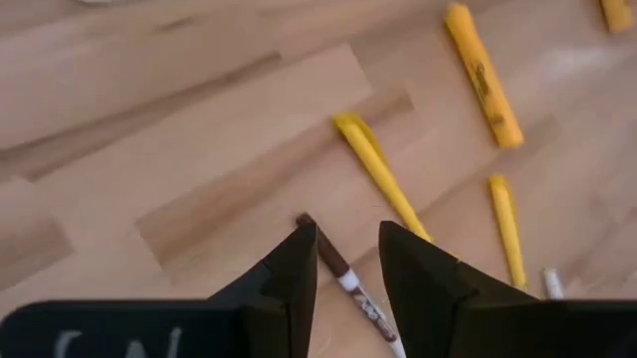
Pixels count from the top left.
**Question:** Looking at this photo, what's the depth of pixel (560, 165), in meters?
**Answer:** It's about 0.296 m away.

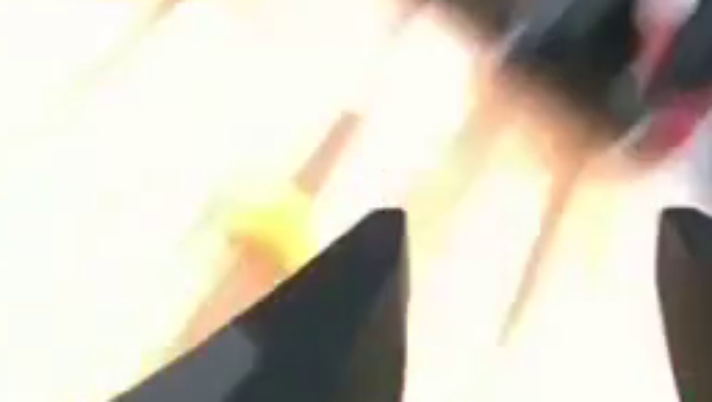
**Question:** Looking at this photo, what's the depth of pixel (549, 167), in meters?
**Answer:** It's about 0.574 m away.

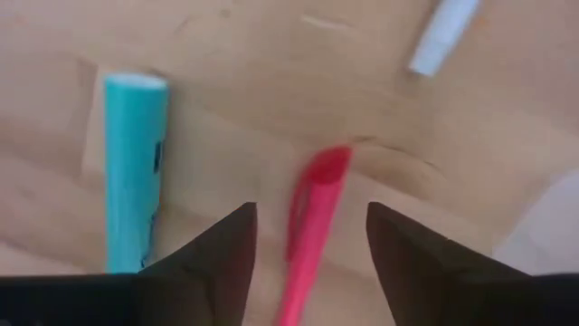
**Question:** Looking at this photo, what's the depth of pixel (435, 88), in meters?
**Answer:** It's about 0.099 m away.

